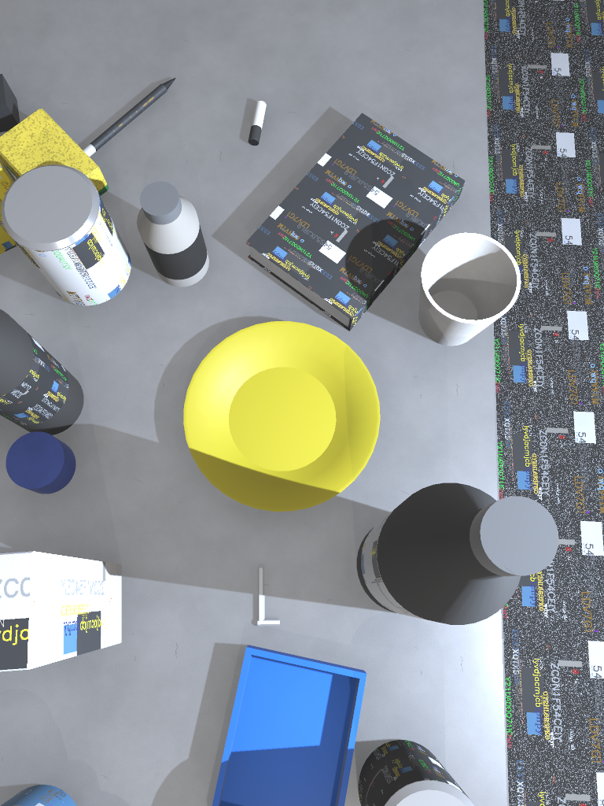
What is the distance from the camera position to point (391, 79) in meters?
0.675

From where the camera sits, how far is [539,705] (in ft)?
3.589

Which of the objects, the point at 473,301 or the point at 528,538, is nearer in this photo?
the point at 528,538

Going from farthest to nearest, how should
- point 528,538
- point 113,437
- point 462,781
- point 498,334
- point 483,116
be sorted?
1. point 498,334
2. point 483,116
3. point 113,437
4. point 462,781
5. point 528,538

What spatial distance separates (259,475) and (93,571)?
0.153 meters

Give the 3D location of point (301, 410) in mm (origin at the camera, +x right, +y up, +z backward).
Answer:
(0, -6, -580)

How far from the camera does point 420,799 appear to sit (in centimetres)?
39.5

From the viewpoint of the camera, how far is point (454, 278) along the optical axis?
59.2cm

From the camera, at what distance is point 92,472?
1.866 ft

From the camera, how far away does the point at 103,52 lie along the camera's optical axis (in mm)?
682

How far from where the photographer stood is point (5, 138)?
61.6 centimetres

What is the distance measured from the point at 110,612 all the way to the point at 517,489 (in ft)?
2.805

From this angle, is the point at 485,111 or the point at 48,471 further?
the point at 485,111

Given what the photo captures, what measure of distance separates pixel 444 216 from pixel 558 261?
767 mm

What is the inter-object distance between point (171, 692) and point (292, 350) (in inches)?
11.44

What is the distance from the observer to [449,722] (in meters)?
0.518

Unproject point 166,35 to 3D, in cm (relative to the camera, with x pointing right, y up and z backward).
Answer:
(-13.8, 37.3, -68.8)
